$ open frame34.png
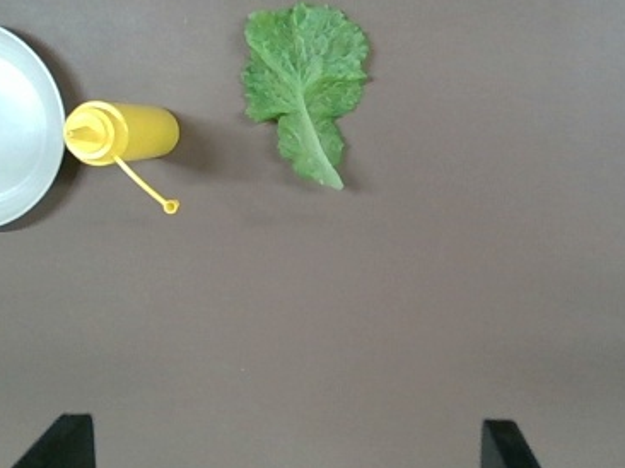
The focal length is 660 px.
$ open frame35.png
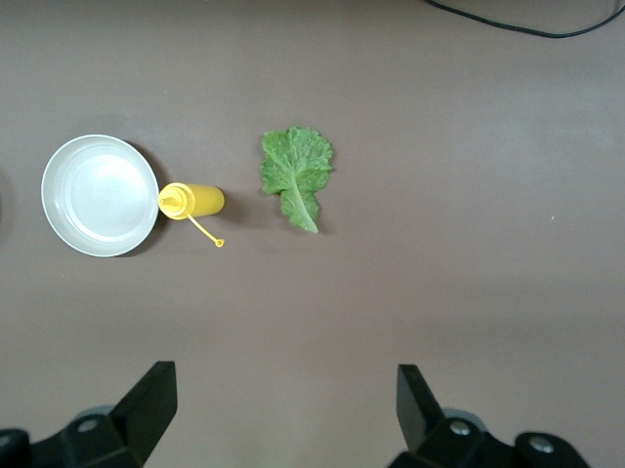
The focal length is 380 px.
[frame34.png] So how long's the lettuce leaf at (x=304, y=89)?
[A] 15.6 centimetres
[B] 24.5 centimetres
[A]
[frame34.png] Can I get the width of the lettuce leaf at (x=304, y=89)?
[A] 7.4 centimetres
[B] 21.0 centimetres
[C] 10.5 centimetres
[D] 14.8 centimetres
[C]
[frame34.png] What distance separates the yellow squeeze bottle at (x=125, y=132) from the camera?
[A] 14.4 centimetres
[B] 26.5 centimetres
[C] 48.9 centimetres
[C]
